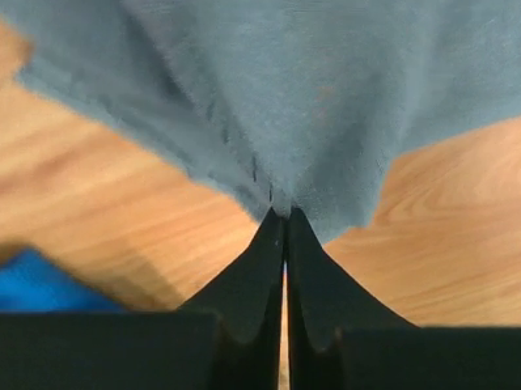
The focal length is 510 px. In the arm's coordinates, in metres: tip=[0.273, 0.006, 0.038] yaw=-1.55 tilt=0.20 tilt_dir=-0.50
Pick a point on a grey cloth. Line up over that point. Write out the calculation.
Grey cloth: at (287, 11)
Going straight down, the gripper lands at: (279, 179)
Gap right in the image ≈ 0.003 m
Gap up in the image ≈ 0.053 m
Image right, in the arm's axes = (cos(yaw), sin(yaw)) = (cos(-1.55), sin(-1.55)) = (0.021, -1.000)
Image up, in the arm's axes = (-sin(yaw), cos(yaw)) = (1.000, 0.021)
Move = gap right · image right + gap up · image up = 0.003 · (0.021, -1.000) + 0.053 · (1.000, 0.021) = (0.053, -0.002) m
New position = tip + move = (0.273, 0.006) + (0.053, -0.002) = (0.326, 0.004) m
Length of the move = √(0.053² + (-0.002)²) = 0.053 m
Lined up to begin with (within 0.02 m)? 0.053 ≥ 0.02, so no
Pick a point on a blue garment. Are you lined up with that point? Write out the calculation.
Blue garment: at (28, 285)
Going straight down, the gripper lands at: (279, 179)
Gap right in the image ≈ -0.091 m
Gap up in the image ≈ -0.044 m
Image right, in the arm's axes = (cos(yaw), sin(yaw)) = (cos(-1.55), sin(-1.55)) = (0.021, -1.000)
Image up, in the arm's axes = (-sin(yaw), cos(yaw)) = (1.000, 0.021)
Move = gap right · image right + gap up · image up = -0.091 · (0.021, -1.000) + (-0.044) · (1.000, 0.021) = (-0.046, 0.090) m
New position = tip + move = (0.273, 0.006) + (-0.046, 0.090) = (0.227, 0.096) m
Length of the move = √((-0.046)² + 0.090²) = 0.101 m
Lined up (within 0.02 m)? 0.101 ≥ 0.02, so no
